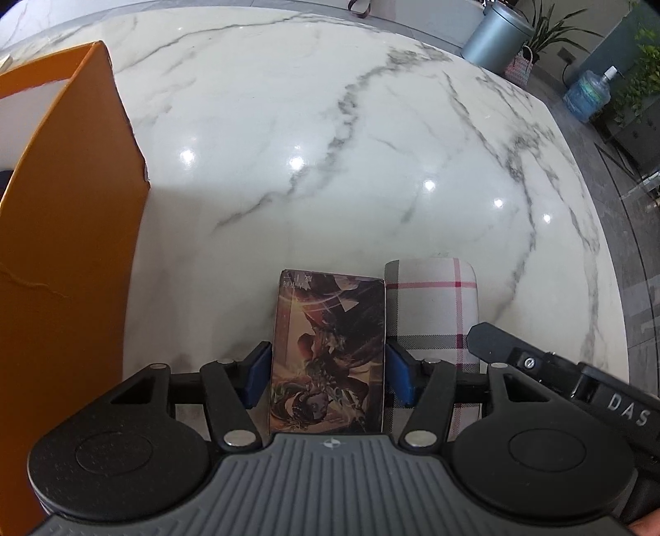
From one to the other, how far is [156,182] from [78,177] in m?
0.12

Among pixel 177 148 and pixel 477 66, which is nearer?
pixel 177 148

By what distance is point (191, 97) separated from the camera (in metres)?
0.23

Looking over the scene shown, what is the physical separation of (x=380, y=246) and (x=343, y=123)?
0.12m

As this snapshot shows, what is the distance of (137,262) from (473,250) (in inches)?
10.10

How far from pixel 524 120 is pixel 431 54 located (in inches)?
6.69

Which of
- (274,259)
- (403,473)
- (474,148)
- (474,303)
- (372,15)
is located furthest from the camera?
(372,15)

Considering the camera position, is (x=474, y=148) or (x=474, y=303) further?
(x=474, y=148)

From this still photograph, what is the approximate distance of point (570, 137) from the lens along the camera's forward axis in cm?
136.4

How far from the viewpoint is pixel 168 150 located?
0.670 feet

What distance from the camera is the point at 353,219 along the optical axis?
222 mm

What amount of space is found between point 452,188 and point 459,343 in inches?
6.21

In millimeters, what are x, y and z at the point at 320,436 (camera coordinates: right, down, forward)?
(-3, 36, 63)

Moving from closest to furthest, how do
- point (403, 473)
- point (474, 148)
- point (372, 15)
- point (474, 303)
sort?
point (403, 473) → point (474, 303) → point (474, 148) → point (372, 15)

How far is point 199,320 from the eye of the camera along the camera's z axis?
174mm

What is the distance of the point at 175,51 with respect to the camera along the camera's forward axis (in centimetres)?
24.2

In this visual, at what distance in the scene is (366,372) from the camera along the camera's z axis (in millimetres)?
136

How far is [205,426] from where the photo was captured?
0.489ft

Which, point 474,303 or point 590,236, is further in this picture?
point 590,236

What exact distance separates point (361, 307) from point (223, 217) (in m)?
0.12

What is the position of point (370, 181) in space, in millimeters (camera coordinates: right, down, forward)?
(29, -76, 238)

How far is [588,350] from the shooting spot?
250 millimetres

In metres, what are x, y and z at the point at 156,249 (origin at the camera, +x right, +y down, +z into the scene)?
(-0.117, -0.018, 0.180)
